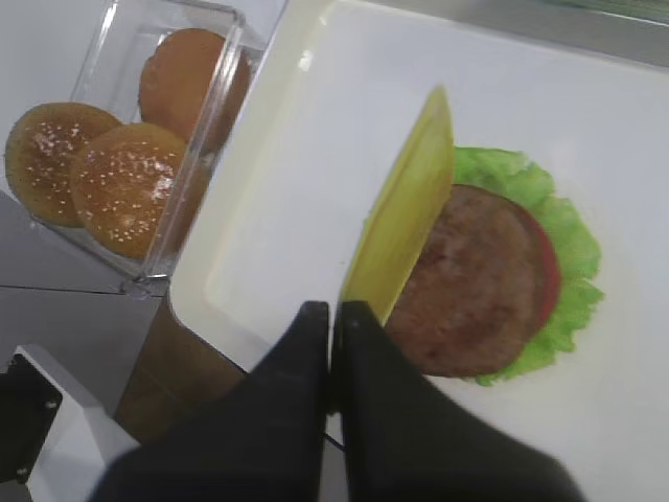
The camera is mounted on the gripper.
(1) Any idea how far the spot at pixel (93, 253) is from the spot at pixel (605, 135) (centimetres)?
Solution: About 33.5 centimetres.
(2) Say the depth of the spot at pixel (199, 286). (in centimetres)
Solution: About 35.7 centimetres.
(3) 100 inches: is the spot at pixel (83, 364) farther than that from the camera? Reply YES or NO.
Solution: NO.
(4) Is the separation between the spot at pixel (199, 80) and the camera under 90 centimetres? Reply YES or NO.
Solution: YES.
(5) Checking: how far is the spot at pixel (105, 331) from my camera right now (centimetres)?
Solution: About 137.7 centimetres.
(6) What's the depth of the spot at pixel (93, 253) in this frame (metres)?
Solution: About 0.370 metres.
